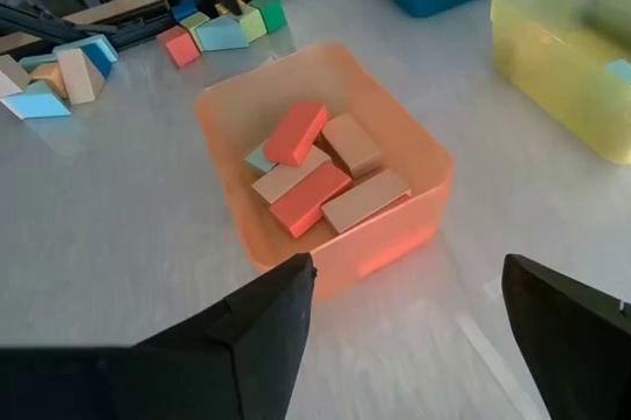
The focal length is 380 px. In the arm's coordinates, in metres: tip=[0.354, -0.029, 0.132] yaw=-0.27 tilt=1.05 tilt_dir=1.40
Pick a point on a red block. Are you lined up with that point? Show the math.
Red block: pixel (297, 208)
Going straight down, the gripper lands at: (432, 390)
Gap right in the image ≈ -0.084 m
Gap up in the image ≈ 0.120 m
Image right, in the arm's axes = (cos(yaw), sin(yaw)) = (cos(-0.27), sin(-0.27)) = (0.964, -0.267)
Image up, in the arm's axes = (-sin(yaw), cos(yaw)) = (0.267, 0.964)
Move = gap right * image right + gap up * image up = -0.084 * (0.964, -0.267) + 0.120 * (0.267, 0.964) = (-0.049, 0.138) m
New position = tip + move = (0.354, -0.029) + (-0.049, 0.138) = (0.305, 0.109) m
Distance to move = sqrt((-0.049)^2 + 0.138^2) = 0.146 m
Lined up (within 0.02 m)? 0.146 >= 0.02, so no
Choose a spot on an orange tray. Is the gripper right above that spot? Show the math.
Orange tray: pixel (320, 75)
Going straight down, the gripper lands at: (432, 390)
Gap right in the image ≈ -0.068 m
Gap up in the image ≈ 0.238 m
Image right, in the arm's axes = (cos(yaw), sin(yaw)) = (cos(-0.27), sin(-0.27)) = (0.964, -0.267)
Image up, in the arm's axes = (-sin(yaw), cos(yaw)) = (0.267, 0.964)
Move = gap right * image right + gap up * image up = -0.068 * (0.964, -0.267) + 0.238 * (0.267, 0.964) = (-0.002, 0.248) m
New position = tip + move = (0.354, -0.029) + (-0.002, 0.248) = (0.352, 0.219) m
Distance to move = sqrt((-0.002)^2 + 0.248^2) = 0.248 m
Lined up (within 0.02 m)? 0.248 >= 0.02, so no
